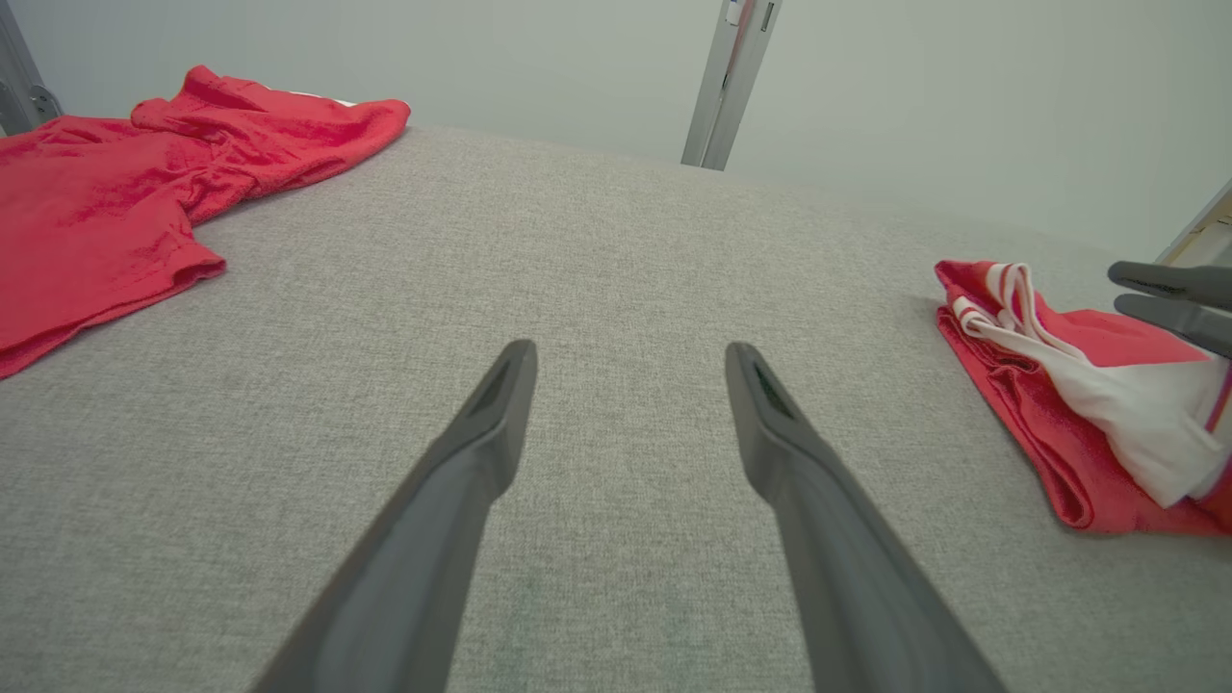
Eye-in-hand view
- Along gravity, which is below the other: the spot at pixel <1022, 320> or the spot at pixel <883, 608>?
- It's the spot at pixel <1022, 320>.
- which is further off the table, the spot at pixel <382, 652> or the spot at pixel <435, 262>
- The spot at pixel <382, 652> is higher.
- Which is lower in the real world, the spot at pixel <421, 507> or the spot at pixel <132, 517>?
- The spot at pixel <132, 517> is lower.
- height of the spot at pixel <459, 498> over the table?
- Its height is 101 mm.
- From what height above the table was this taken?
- The camera is at 172 mm.
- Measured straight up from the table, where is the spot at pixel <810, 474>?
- It's 111 mm up.
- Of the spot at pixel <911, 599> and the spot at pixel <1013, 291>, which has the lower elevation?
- It's the spot at pixel <1013, 291>.
